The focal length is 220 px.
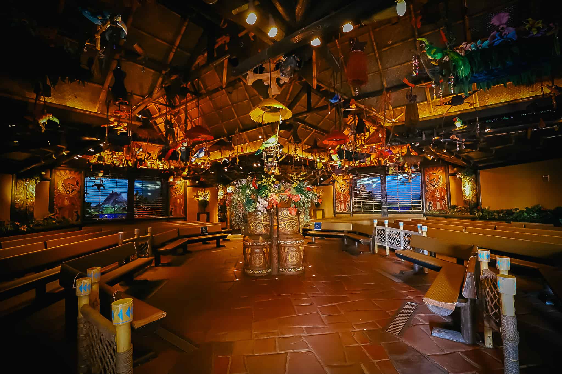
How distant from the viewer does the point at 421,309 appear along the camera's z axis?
324 cm

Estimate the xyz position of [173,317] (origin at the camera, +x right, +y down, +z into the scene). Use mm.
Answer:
(-1534, 1856, 3088)

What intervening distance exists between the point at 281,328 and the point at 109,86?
668 cm

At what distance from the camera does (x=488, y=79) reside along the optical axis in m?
3.20

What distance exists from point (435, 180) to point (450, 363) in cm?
1074

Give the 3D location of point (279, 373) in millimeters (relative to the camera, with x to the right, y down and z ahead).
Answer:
(-11, 1720, 2006)

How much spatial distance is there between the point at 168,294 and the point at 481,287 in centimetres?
464

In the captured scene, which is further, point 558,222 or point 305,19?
point 558,222

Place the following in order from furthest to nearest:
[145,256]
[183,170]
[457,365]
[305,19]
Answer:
[183,170], [145,256], [305,19], [457,365]

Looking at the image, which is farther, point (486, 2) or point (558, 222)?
point (558, 222)

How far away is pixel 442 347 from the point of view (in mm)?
2379

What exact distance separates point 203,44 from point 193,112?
15.4 feet

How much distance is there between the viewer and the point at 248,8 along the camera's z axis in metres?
2.69

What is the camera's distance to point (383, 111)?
7.11 metres

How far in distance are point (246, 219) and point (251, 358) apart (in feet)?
10.5

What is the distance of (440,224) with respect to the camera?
6.63 metres

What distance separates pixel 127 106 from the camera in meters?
5.04

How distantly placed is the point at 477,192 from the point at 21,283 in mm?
13603

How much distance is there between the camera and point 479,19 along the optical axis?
4.56 m

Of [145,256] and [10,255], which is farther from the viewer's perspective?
[145,256]

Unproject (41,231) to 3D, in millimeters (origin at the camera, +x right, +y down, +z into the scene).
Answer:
(-6973, 1304, 6336)

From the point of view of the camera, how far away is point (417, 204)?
441 inches

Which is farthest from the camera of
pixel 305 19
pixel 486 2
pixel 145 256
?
pixel 145 256
